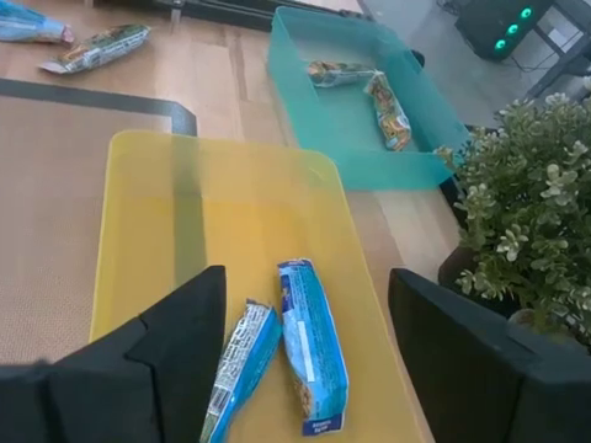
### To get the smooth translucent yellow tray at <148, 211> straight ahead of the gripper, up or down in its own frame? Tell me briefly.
You'd move down.

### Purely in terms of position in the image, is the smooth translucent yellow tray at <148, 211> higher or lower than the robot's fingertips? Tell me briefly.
The smooth translucent yellow tray at <148, 211> is higher in the image.

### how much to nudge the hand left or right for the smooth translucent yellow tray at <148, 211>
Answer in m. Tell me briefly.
About 0.117 metres to the left.

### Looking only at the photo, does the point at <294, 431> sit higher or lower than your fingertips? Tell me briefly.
The point at <294, 431> is lower in the photo.

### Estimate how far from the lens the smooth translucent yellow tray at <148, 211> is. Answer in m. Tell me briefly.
Somewhere near 0.346 metres.

